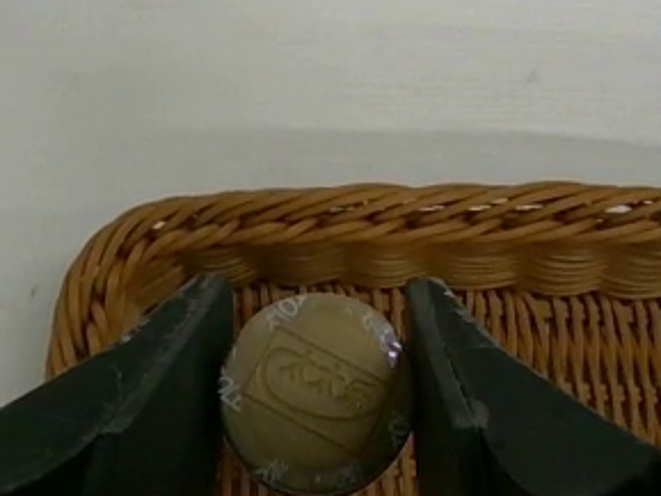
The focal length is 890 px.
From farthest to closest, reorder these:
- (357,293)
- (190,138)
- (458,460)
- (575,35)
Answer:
(575,35), (190,138), (357,293), (458,460)

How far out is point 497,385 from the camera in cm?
9.5

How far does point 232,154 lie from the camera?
1.045ft

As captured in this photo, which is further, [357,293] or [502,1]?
[502,1]

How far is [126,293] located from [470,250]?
10.1 cm

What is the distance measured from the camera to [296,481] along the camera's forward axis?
12.3 cm

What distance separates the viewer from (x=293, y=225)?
25.2cm

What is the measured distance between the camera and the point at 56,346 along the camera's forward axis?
239mm

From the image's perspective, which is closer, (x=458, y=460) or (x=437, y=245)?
(x=458, y=460)

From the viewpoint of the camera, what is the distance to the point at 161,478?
0.309 ft

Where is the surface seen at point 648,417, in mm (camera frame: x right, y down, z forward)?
(107, 57, 301)

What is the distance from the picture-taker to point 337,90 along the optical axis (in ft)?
1.077

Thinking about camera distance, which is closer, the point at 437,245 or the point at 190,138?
the point at 437,245

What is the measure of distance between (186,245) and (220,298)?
0.379ft

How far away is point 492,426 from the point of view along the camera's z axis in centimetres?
8.4

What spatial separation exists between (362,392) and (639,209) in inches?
6.61

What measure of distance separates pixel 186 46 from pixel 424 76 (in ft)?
0.293

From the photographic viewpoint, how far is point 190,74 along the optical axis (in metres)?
0.324

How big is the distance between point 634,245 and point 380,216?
0.081m

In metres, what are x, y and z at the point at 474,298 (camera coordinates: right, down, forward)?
(0.049, 0.017, 0.304)

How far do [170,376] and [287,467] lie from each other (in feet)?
0.097

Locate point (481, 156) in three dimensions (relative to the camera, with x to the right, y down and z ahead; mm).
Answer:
(56, -34, 328)

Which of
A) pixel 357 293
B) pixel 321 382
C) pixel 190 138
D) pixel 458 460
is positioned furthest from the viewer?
pixel 190 138
